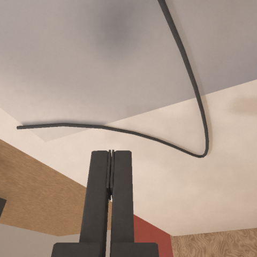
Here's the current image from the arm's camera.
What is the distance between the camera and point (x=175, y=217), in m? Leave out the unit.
0.574
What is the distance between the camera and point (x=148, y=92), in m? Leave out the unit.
0.191
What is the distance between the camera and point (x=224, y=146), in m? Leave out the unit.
0.274
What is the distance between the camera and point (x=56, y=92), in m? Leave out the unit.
0.188
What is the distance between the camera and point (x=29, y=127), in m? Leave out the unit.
0.223
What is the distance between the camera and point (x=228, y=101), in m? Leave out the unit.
0.205
